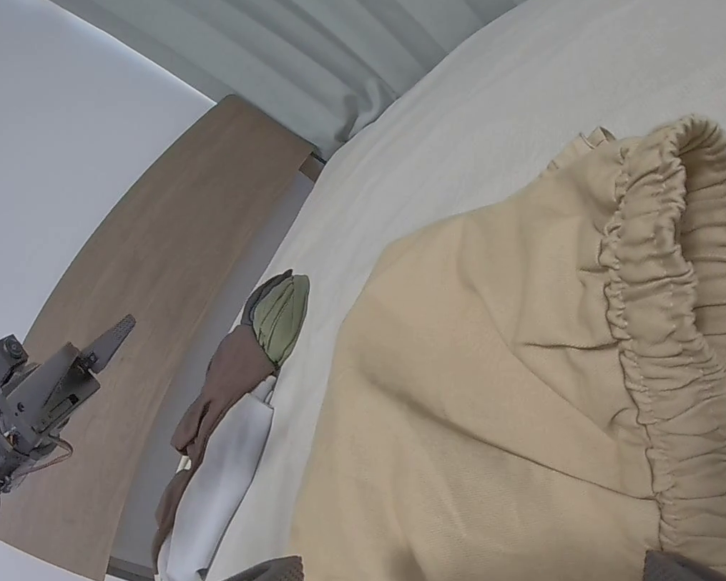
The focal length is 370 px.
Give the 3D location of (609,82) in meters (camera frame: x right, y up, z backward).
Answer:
(0.176, 0.175, -0.238)

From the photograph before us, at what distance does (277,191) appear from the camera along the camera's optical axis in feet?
4.361

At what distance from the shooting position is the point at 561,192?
129mm

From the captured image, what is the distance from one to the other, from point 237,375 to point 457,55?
93.7 cm

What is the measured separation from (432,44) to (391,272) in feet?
3.686

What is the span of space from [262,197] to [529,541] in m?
1.324

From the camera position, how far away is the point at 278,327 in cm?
52.7

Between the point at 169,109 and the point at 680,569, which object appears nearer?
the point at 680,569

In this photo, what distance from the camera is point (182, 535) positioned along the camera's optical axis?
1.293 ft

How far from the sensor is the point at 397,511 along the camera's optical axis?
0.118 metres

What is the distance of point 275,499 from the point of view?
1.016ft

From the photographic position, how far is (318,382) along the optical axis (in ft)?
1.191

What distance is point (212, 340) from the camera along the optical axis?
1036mm

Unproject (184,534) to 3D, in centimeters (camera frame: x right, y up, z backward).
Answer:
(-23.9, -27.9, -39.4)

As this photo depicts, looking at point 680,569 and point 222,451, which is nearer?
point 680,569

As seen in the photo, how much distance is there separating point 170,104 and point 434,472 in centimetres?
159.4

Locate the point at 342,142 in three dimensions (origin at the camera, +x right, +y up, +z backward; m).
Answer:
(-0.090, 0.538, -1.379)

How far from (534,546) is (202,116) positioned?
151.0cm

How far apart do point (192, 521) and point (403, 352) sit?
1.305ft

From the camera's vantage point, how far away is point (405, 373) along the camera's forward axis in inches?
6.73

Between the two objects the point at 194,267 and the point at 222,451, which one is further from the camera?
the point at 194,267

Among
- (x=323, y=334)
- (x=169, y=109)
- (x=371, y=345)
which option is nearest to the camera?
(x=371, y=345)

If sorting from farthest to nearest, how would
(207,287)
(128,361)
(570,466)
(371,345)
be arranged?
(207,287)
(128,361)
(371,345)
(570,466)
